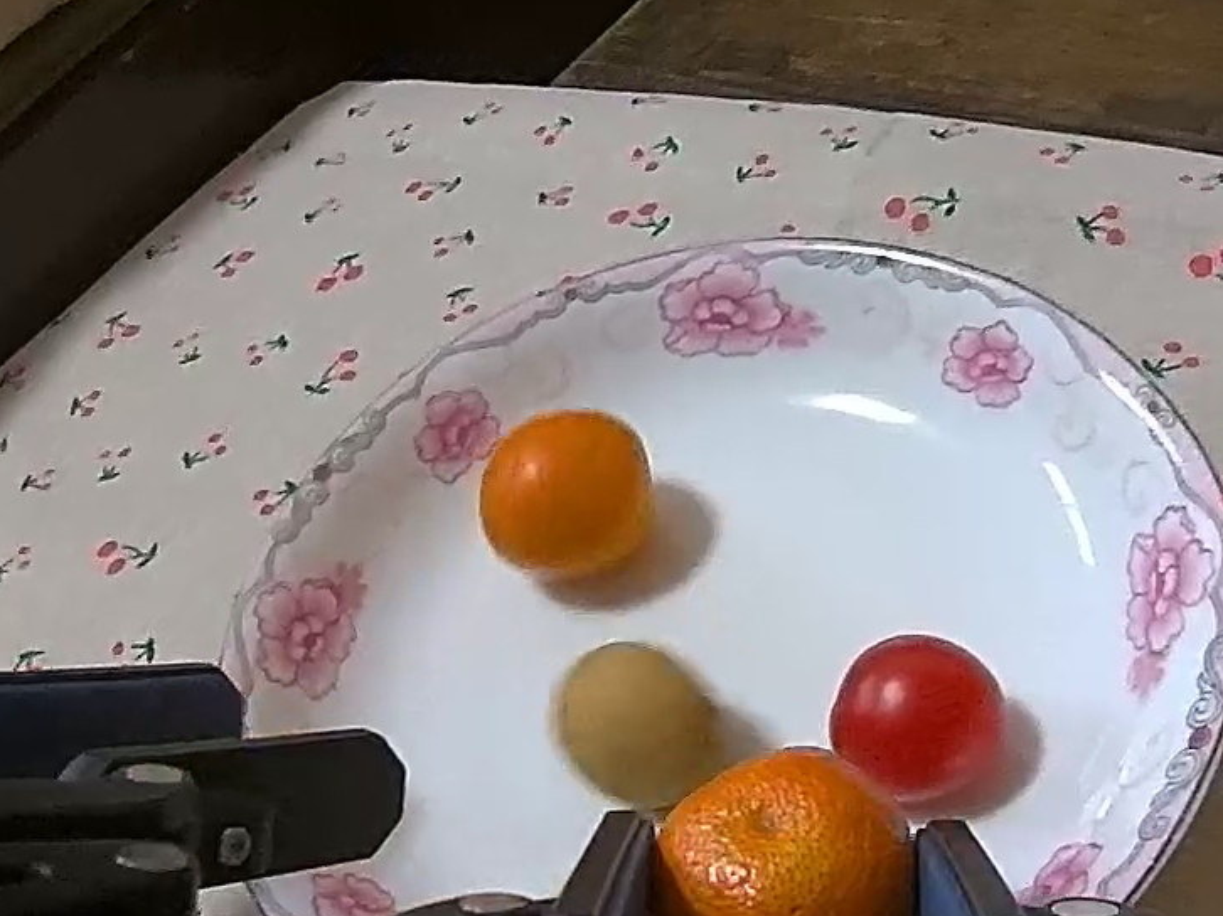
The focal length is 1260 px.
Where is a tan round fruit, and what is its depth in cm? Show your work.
Pixel: (635, 721)
Edge pixels: (584, 780), (692, 672)
Span in the image = sqrt((692 - 584)^2 + (780 - 672)^2) = 153 px
Physical span ≈ 2.7 cm
Distance from the camera = focal length * physical span / span in the image = 1260 * 2.7 / 153 = 22.2 cm
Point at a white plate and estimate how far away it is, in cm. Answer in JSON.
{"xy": [885, 280], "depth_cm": 26.3}
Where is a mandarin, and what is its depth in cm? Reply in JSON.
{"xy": [784, 881], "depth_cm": 13.4}
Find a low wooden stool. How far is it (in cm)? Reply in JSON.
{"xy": [1003, 19], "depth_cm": 39.7}
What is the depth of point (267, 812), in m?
0.156
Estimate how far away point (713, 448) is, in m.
0.268
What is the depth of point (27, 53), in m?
0.351
